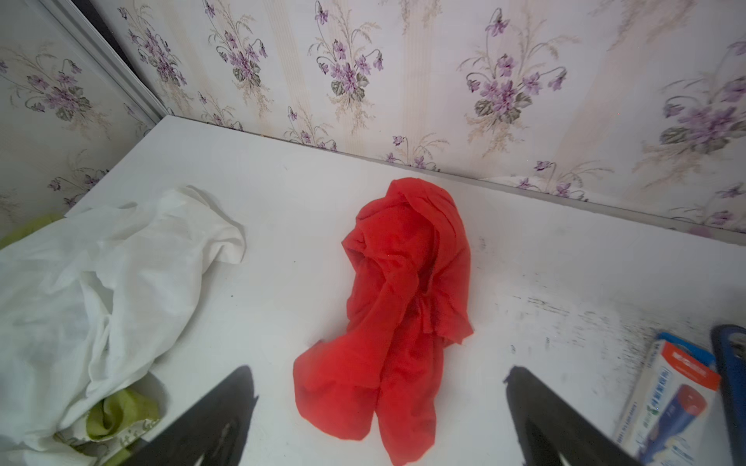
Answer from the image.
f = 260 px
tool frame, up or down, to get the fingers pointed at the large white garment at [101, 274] down
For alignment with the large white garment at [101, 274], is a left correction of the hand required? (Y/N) Y
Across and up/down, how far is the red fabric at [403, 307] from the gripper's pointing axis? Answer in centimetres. right by 2.5 cm and down by 7.3 cm
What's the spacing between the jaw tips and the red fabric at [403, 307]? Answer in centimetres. 14.0 cm
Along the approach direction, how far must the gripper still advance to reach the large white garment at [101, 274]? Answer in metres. 0.230 m
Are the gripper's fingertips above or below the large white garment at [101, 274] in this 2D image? below
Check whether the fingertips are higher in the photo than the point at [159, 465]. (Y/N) Y
